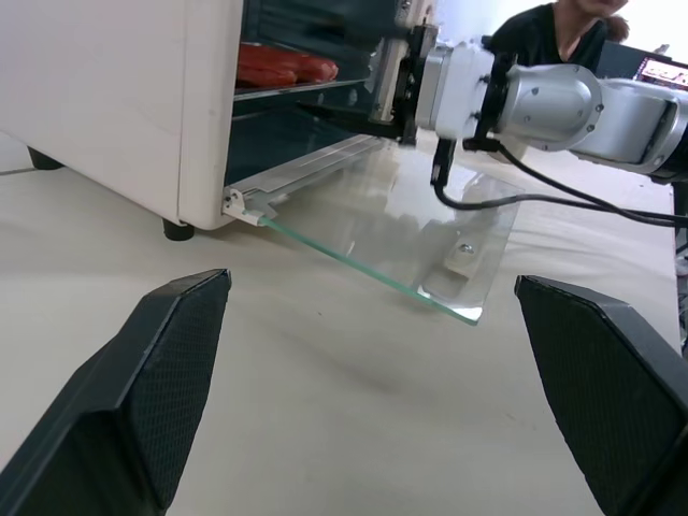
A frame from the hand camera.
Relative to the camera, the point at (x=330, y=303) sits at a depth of 25 cm.
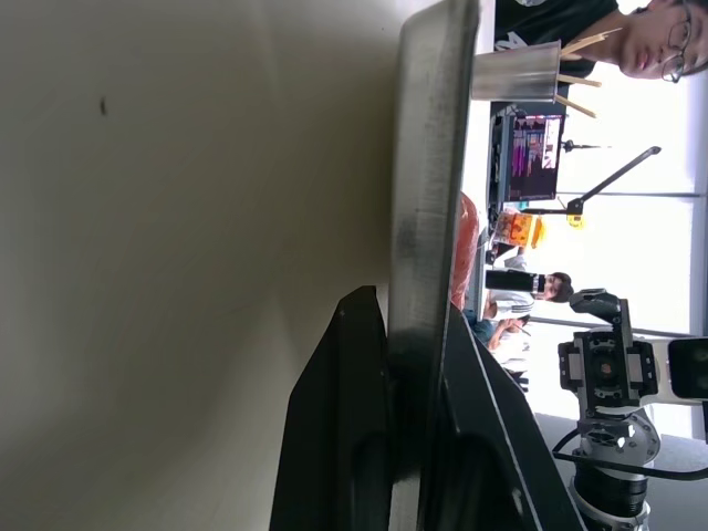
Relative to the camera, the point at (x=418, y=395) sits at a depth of 6 cm.
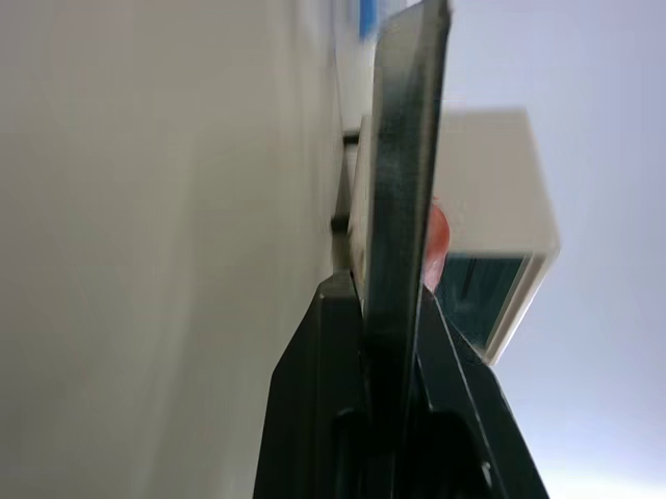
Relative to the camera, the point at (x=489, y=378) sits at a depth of 6 cm.
